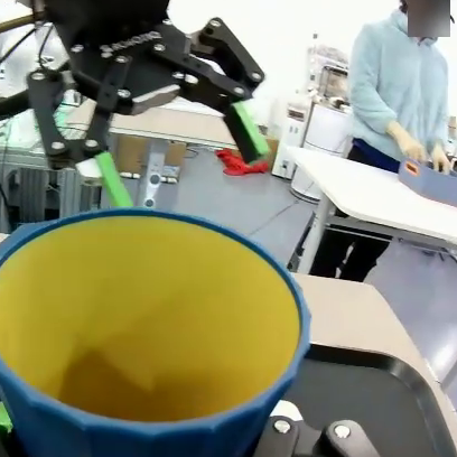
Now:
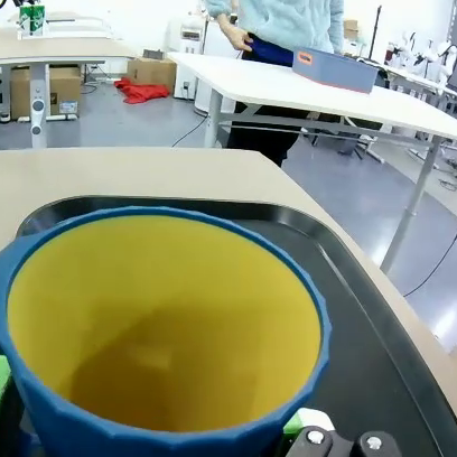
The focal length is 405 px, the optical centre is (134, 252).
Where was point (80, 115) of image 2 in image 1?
[179, 179]
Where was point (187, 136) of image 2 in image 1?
[280, 214]
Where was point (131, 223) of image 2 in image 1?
moved
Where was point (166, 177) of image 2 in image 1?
hidden
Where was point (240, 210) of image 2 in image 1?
[358, 357]
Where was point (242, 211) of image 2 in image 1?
[360, 358]
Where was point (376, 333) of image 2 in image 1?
out of view
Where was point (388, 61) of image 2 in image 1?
out of view
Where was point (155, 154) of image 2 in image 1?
hidden
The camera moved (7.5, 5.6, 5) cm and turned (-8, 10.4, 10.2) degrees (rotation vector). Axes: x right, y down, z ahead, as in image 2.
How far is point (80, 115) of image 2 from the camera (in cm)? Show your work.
In image 1: (179, 179)
Lens distortion: too large to triangulate
Depth by eye ≈ 331.6 cm
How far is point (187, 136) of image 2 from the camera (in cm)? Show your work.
In image 1: (280, 214)
Lens distortion: too large to triangulate
Depth by eye ≈ 303.0 cm
